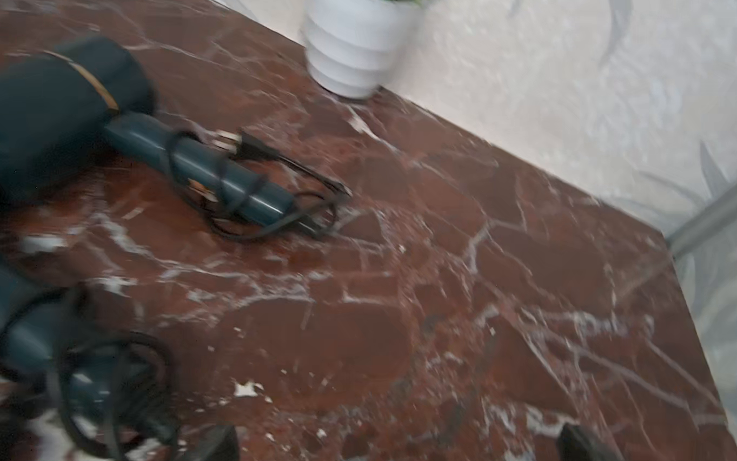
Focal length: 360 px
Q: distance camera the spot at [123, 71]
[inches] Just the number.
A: 10.9
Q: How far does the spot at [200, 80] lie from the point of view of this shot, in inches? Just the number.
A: 15.4
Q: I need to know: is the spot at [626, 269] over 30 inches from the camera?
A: no
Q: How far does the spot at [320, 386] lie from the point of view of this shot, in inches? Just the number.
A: 9.4
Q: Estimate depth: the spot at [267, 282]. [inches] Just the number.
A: 10.7
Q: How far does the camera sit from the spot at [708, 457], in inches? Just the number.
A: 11.2
